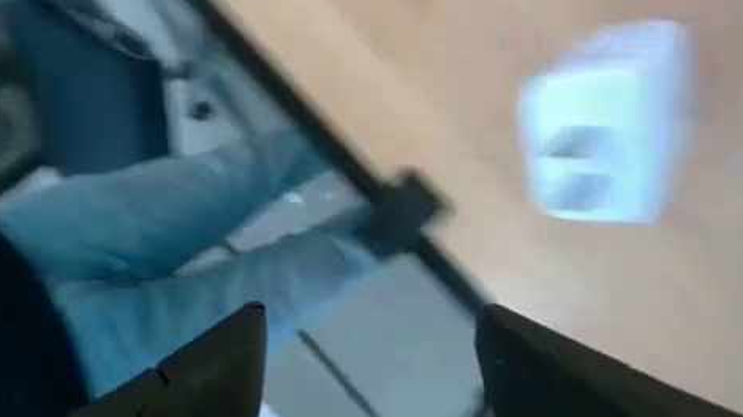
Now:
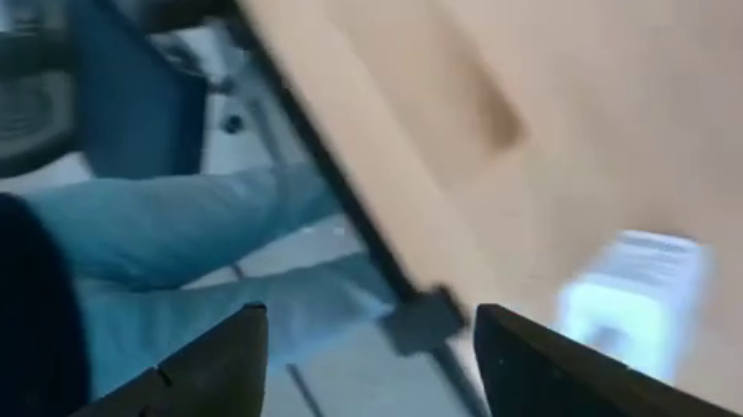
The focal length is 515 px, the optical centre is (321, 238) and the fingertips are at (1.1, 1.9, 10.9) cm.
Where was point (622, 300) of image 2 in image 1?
[591, 86]
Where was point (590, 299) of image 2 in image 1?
[558, 105]
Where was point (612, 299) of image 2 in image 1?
[580, 88]
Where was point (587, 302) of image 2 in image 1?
[555, 113]
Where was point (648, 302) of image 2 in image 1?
[622, 76]
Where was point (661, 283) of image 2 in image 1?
[635, 56]
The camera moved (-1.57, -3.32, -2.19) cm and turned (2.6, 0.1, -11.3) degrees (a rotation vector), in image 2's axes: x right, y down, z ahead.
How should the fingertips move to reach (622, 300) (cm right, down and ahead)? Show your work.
In image 1: (591, 86)
Lens distortion: small
Without the rotation = (591, 86) rotated by (-2.6, -0.1, 11.3) degrees = (609, 166)
Parallax in y = 166 − 300 = -134 px
Pixels from centre = 166 − 238 = -72 px
Depth = (focal length × move down − pixels from centre × move ahead) ÷ parallax = (515 × (-3.32) − (-72) × (-2.19)) ÷ (-134) = (-1709.8 − 157.68) ÷ (-134) = -1867.48 ÷ (-134) = 13.9 cm
Right of the camera = (x − centre x) × depth ÷ focal length = (622 − 321) × 13.9 ÷ 515 = 8.1 cm
Down from the camera = (y − centre y) × depth ÷ focal length = (300 − 238) × 13.9 ÷ 515 = 1.7 cm
From the fingertips = (right, down, depth) − fingertips = (8.1, 1.7, 13.9) − (1.1, 1.9, 10.9) = (7.0, -0.2, 3.0) cm
Would closing now pinch that exact spot? no
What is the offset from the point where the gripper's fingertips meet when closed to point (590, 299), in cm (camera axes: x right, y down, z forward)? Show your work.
In image 1: (558, 105)
Lens distortion: small
Without the rotation = (558, 105) rotated by (-2.6, -0.1, 11.3) degrees = (574, 178)
Parallax in y = 178 − 299 = -121 px
Pixels from centre = 178 − 238 = -60 px
Depth = (focal length × move down − pixels from centre × move ahead) ÷ parallax = (515 × (-3.32) − (-60) × (-2.19)) ÷ (-121) = (-1709.8 − 131.4) ÷ (-121) = -1841.2 ÷ (-121) = 15.2 cm
Right of the camera = (x − centre x) × depth ÷ focal length = (590 − 321) × 15.2 ÷ 515 = 7.9 cm
Down from the camera = (y − centre y) × depth ÷ focal length = (299 − 238) × 15.2 ÷ 515 = 1.8 cm
From the fingertips = (right, down, depth) − fingertips = (7.9, 1.8, 15.2) − (1.1, 1.9, 10.9) = (6.8, -0.1, 4.3) cm
Would closing now pinch that exact spot? no
